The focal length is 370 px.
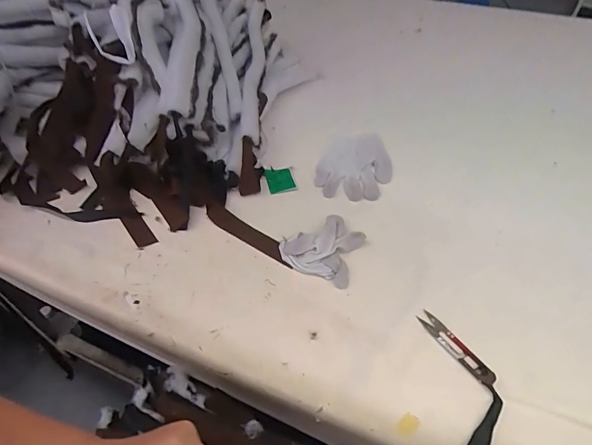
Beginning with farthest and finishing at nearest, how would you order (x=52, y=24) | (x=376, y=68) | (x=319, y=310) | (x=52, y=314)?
(x=52, y=314) → (x=376, y=68) → (x=52, y=24) → (x=319, y=310)

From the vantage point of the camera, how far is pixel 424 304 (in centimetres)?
46.7

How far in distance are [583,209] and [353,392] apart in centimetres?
48.0

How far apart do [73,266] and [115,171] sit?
17.8cm

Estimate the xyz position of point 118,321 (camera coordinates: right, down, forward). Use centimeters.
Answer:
(-22.5, 12.5, 47.5)

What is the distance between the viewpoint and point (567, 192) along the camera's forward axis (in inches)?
24.26

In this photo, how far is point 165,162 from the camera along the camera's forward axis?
65.5 cm

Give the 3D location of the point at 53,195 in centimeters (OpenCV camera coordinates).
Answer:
(-40.1, -4.4, 61.9)

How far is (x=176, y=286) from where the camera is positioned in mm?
497

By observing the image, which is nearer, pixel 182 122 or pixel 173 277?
pixel 173 277

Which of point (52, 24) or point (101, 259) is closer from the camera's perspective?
point (101, 259)

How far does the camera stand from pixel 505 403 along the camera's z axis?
0.39 metres

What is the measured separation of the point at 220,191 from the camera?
62.4 cm

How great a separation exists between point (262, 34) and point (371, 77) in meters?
0.32

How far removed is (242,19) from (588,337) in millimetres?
854

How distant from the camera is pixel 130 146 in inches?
23.15

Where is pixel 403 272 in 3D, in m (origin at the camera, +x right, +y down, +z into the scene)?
(0.144, 0.067, 0.502)

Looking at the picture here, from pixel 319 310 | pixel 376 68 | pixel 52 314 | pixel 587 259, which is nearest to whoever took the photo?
pixel 319 310

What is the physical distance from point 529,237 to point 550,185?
0.484ft

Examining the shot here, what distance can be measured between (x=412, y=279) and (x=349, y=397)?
178 mm

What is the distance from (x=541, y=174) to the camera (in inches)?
25.45

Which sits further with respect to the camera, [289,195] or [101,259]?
[289,195]

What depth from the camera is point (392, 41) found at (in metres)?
1.03
